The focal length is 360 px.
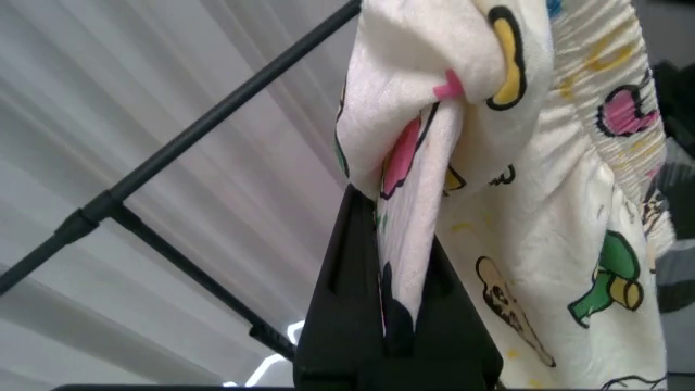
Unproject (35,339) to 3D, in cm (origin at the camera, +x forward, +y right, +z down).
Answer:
(99.1, -87.3, 39.8)

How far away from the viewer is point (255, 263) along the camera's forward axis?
129.9 centimetres

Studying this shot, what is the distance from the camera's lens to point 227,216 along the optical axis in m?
1.176

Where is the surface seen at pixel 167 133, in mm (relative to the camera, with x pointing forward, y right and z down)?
(954, -479, -179)

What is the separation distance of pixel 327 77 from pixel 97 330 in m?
1.079

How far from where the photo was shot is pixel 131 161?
3.071 feet

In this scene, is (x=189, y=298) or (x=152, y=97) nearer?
(x=152, y=97)

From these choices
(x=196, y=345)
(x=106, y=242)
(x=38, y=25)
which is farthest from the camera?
(x=196, y=345)

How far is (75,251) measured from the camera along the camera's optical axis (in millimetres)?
957

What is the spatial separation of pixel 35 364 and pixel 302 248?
34.34 inches

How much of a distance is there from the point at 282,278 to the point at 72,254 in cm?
68.4

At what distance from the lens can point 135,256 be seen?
3.441ft

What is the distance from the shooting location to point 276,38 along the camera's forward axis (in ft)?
3.365

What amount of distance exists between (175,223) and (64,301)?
1.200 ft

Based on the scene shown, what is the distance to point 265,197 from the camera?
1.220m

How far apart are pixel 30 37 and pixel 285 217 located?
825 millimetres

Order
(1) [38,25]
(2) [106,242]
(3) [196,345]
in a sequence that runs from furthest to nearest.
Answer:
1. (3) [196,345]
2. (2) [106,242]
3. (1) [38,25]

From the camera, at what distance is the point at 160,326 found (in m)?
1.190

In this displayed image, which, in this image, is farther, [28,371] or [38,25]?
[28,371]

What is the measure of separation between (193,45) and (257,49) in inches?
6.91

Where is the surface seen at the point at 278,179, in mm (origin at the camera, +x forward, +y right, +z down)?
(1224, -226, -65)

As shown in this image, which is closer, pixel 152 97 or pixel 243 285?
pixel 152 97

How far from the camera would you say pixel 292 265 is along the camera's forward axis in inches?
55.14
